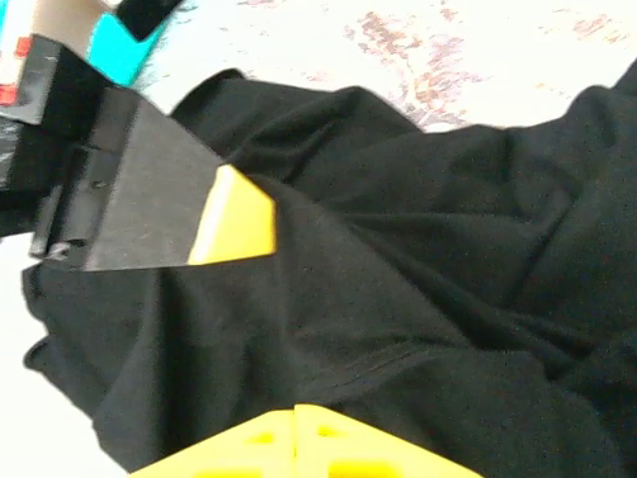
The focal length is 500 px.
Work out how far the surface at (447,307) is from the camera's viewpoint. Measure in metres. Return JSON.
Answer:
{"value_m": 0.24}
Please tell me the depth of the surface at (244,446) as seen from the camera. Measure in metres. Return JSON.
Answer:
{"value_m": 0.07}
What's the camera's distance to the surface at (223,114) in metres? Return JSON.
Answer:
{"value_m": 0.44}
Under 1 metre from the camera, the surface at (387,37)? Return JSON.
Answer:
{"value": true}
